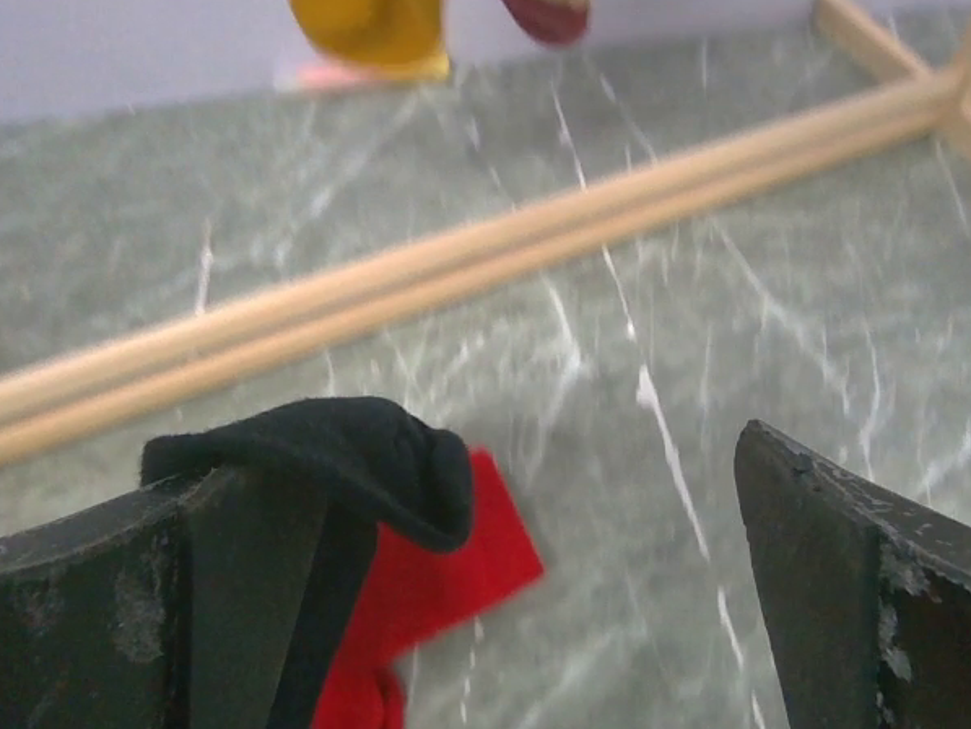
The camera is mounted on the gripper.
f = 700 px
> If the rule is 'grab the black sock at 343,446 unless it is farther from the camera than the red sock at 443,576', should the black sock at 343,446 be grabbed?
yes
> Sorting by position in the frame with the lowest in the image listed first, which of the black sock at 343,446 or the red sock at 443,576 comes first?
the red sock
